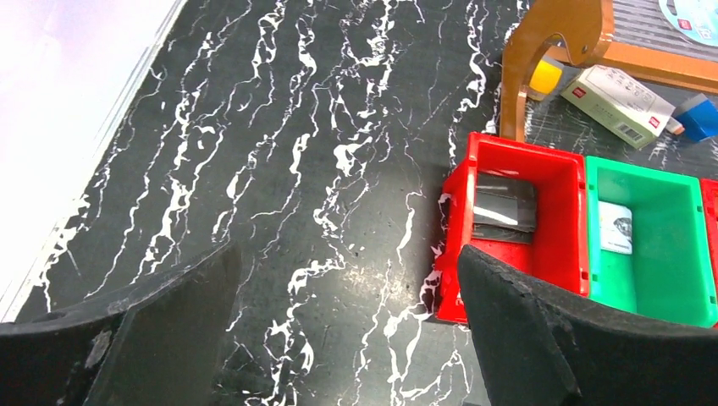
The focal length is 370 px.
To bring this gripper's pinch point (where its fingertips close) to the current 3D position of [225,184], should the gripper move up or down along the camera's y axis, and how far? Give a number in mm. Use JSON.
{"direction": "up", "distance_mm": 42}

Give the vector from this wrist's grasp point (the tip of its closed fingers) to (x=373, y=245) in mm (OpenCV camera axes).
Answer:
(25, 25, 248)

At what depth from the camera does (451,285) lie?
0.332 metres

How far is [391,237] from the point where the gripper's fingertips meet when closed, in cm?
25.7

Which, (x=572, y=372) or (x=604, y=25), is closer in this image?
(x=572, y=372)

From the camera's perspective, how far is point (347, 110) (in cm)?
44.4

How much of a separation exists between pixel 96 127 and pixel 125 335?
1.398ft

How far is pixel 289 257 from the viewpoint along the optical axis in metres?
0.385

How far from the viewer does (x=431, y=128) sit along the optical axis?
1.467 ft

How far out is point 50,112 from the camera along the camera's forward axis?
349 millimetres

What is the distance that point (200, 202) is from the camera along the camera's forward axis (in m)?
0.395

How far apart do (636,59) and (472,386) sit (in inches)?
13.01

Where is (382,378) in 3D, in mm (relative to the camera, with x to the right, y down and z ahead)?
(29, 169, 358)

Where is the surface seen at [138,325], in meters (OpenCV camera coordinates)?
(-0.047, 0.026, 0.079)

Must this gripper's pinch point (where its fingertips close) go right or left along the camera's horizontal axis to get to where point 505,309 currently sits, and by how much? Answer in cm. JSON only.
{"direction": "right", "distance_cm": 4.6}

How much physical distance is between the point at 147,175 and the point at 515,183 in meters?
0.410

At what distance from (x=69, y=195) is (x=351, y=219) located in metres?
0.302

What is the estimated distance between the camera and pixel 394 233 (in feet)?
1.322

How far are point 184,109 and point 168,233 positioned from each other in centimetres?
14.9

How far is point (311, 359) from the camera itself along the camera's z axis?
0.357m

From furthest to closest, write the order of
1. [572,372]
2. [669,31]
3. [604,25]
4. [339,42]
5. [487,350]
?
[339,42] > [669,31] > [604,25] > [487,350] > [572,372]

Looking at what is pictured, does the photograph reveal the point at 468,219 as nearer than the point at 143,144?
Yes

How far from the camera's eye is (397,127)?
44.3 centimetres

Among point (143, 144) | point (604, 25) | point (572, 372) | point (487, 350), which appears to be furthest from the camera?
point (143, 144)

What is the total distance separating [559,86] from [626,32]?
15.6 centimetres

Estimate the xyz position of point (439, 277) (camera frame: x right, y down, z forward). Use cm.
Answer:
(9.4, 7.6, 39.3)

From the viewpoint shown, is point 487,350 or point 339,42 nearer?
point 487,350
